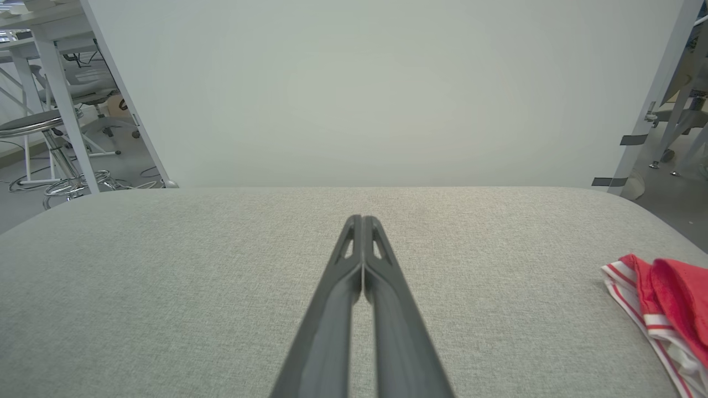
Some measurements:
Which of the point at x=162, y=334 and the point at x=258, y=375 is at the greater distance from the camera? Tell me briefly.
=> The point at x=162, y=334.
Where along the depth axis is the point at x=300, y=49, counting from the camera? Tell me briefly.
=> 22.2 inches or so.
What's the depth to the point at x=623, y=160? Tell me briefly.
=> Somewhere near 21.0 inches.
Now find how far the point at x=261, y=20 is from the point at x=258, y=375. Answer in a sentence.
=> It's about 24.4 inches.
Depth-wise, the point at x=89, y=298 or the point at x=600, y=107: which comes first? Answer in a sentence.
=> Pretty sure it's the point at x=89, y=298.
